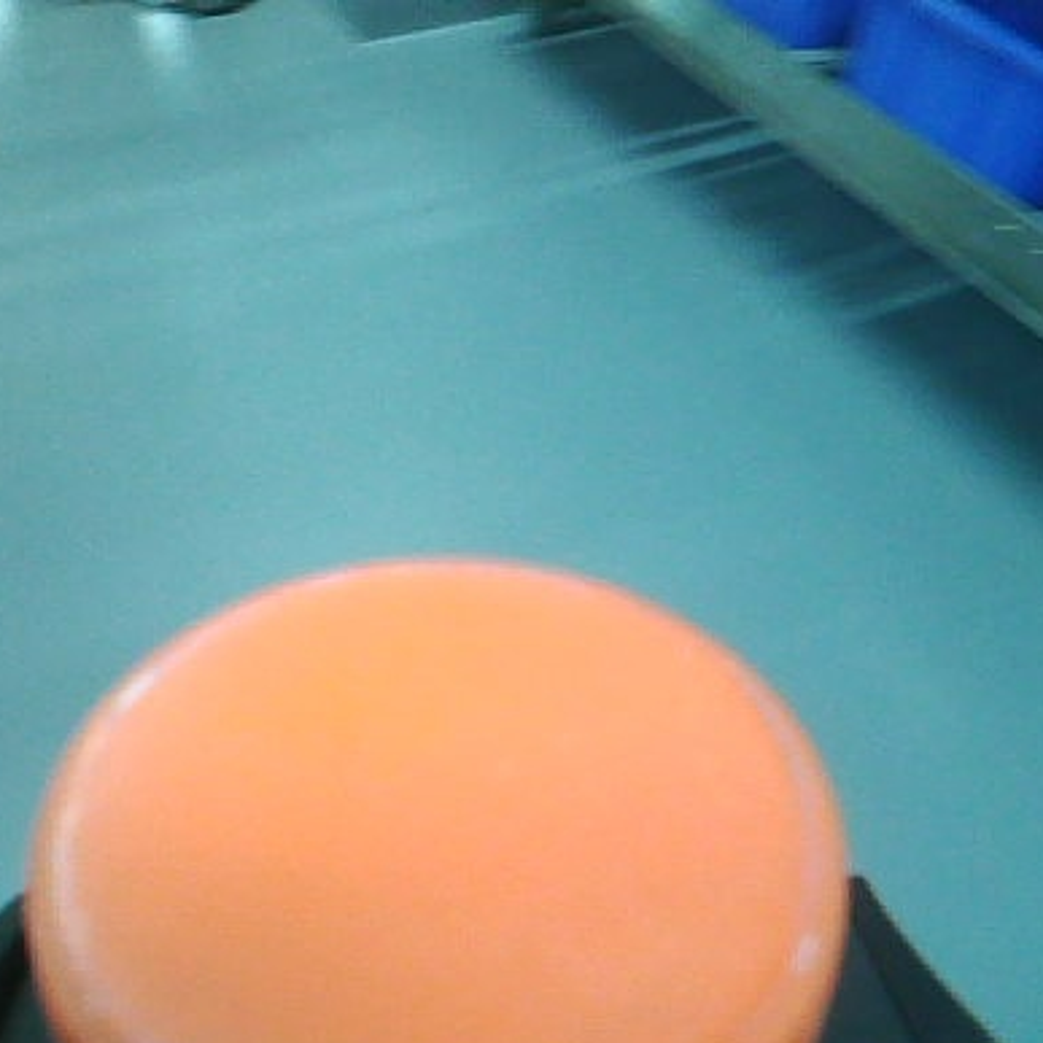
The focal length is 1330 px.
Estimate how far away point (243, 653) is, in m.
0.094
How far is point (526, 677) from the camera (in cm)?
9.2
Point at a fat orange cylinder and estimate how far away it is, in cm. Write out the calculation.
Position in the image: (432, 834)
Edges: (28, 927), (844, 927)
Span in pixels = 844 - 28 = 816 px
Real span ≈ 4.8 cm
Distance = focal length * real span / span in pixels = 1330 * 4.8 / 816 = 7.8 cm
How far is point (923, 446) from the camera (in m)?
1.751
